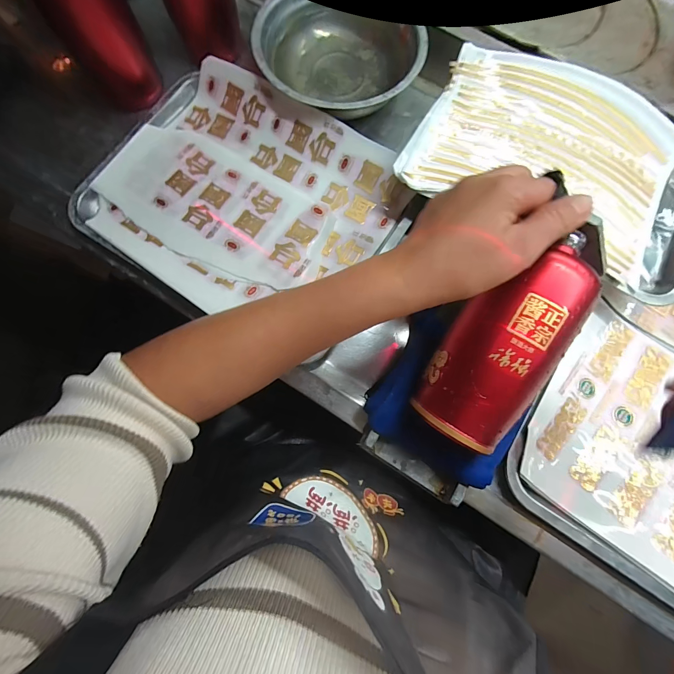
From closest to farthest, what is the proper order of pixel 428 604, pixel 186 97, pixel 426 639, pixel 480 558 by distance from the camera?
1. pixel 426 639
2. pixel 428 604
3. pixel 480 558
4. pixel 186 97

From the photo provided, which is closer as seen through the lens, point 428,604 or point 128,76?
point 428,604

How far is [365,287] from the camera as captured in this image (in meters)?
0.20

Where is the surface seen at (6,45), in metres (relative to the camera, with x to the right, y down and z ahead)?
(-0.399, -0.352, 0.389)

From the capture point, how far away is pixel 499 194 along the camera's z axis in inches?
7.55

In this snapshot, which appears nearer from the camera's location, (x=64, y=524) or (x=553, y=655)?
(x=64, y=524)

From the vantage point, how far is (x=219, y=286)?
0.35 meters

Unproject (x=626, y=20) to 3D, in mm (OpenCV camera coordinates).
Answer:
(378, -412, 420)

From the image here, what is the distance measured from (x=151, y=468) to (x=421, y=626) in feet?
0.64

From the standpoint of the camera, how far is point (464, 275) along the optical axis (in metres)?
0.19

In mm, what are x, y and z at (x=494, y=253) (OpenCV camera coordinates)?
(91, -48, 187)

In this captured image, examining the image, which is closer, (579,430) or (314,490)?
(314,490)

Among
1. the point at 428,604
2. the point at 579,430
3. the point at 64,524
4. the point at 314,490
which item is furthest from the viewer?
the point at 579,430

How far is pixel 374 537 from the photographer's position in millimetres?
266

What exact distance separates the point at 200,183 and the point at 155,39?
247 mm

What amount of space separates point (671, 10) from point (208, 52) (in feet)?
1.97

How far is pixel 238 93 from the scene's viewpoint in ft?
1.32

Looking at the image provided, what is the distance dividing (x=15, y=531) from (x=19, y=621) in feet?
0.12

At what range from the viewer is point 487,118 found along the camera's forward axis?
347 mm

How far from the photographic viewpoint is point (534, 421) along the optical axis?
0.31 meters

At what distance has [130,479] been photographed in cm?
18.5

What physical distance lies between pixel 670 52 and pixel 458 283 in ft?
1.73

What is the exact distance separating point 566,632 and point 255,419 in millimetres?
1079
